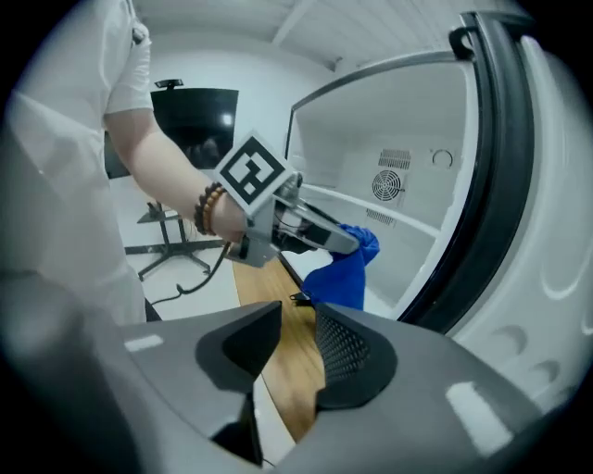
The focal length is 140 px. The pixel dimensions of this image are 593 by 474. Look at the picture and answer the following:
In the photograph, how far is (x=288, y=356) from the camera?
0.696 feet

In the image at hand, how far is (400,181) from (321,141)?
0.25 metres

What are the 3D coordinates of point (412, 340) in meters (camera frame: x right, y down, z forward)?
(0.053, 0.049, 0.044)

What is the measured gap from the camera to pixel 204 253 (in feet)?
5.09

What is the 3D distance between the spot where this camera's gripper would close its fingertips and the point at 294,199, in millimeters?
106

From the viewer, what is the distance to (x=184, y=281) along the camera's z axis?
1106 millimetres

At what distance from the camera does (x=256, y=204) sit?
13.4 centimetres

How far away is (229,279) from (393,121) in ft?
5.14

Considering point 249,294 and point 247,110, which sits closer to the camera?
point 249,294

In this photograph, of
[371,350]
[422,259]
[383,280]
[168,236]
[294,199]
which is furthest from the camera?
[168,236]

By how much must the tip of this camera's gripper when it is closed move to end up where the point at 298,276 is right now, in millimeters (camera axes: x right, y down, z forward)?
(7, 60, 257)

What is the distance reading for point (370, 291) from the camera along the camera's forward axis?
12.67 inches

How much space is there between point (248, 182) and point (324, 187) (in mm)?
363

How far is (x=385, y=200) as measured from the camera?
331mm

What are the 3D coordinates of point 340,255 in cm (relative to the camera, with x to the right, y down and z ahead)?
(5.5, 2.7, 17.8)

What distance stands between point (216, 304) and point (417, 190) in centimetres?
142.6

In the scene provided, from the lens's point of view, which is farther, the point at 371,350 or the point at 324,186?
the point at 324,186

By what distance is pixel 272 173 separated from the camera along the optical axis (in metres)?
0.13

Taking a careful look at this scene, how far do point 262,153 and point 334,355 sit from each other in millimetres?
181

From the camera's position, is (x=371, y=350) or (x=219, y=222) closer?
(x=371, y=350)

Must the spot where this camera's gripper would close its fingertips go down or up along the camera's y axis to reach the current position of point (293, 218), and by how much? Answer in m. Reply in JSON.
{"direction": "up", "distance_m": 0.070}

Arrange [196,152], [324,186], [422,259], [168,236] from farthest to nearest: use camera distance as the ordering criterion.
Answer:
[168,236] > [196,152] > [324,186] > [422,259]

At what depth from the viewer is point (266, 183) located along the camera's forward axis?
129 mm

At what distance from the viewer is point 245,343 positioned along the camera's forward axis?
2.51 inches

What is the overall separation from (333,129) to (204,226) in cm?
42.4

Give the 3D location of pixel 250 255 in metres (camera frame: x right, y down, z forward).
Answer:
(-0.066, 0.029, 0.185)

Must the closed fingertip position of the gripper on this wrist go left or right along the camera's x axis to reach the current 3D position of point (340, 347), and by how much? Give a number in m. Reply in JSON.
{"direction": "right", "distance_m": 0.034}
